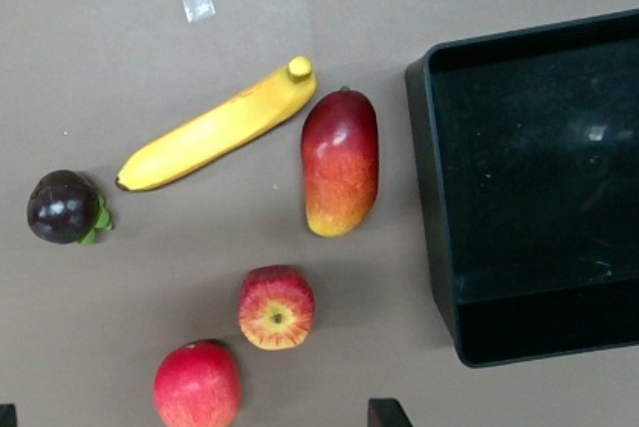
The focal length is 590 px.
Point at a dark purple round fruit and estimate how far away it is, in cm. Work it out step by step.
Location: (64, 202)
Edges: (28, 206), (100, 206)
Size in the image = 100 - 28 = 72 px
Actual size ~ 5.8 cm
Distance = focal length * actual size / size in the image = 590 * 5.8 / 72 = 47.5 cm
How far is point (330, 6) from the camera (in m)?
0.50
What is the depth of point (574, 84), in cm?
49.7
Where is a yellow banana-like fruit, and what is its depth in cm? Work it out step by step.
Location: (278, 95)
Edges: (120, 188), (313, 76)
Size in the image = sqrt((313 - 120)**2 + (188 - 76)**2) = 223 px
Actual size ~ 18.6 cm
Distance = focal length * actual size / size in the image = 590 * 18.6 / 223 = 49.2 cm
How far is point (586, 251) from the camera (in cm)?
52.1
